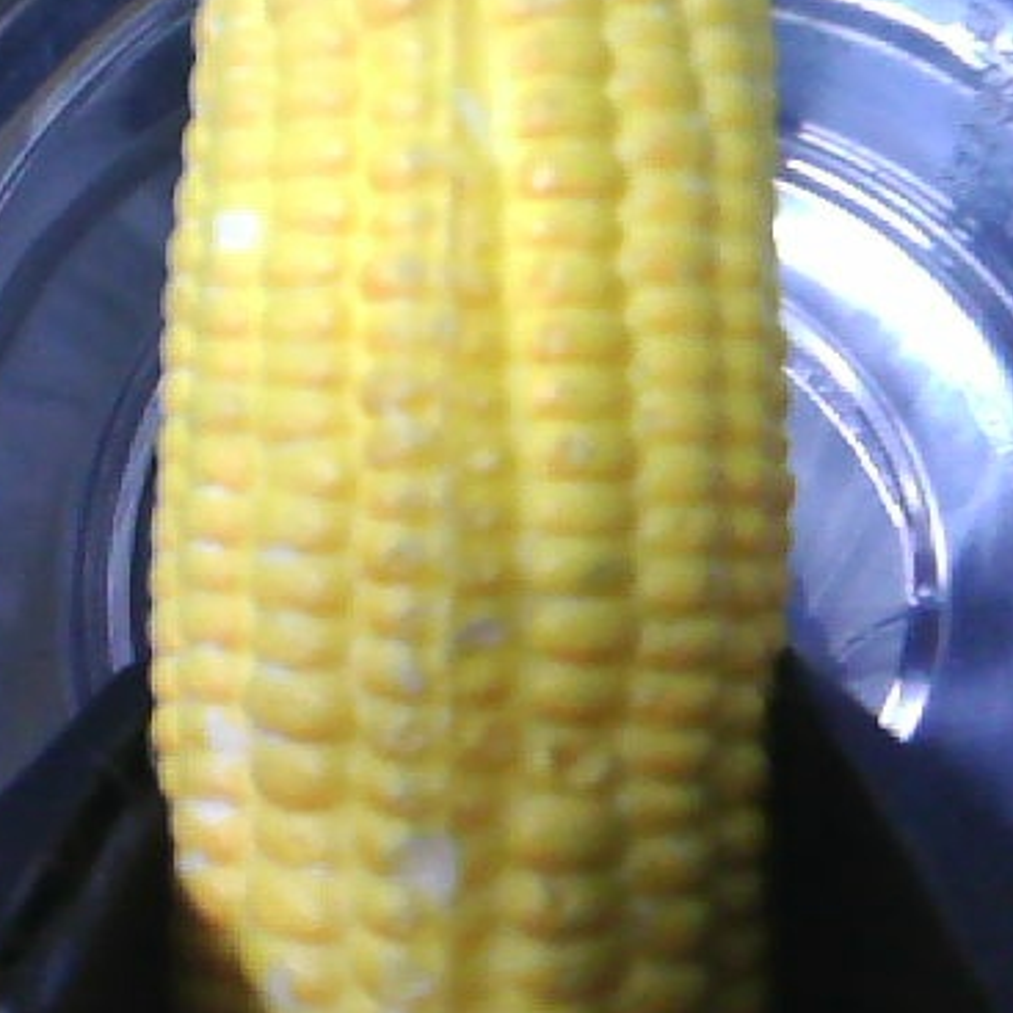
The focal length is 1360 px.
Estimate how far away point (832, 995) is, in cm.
6.7
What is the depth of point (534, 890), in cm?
8.3
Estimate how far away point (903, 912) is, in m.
0.074
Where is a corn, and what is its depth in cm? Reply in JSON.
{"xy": [473, 536], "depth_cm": 8.9}
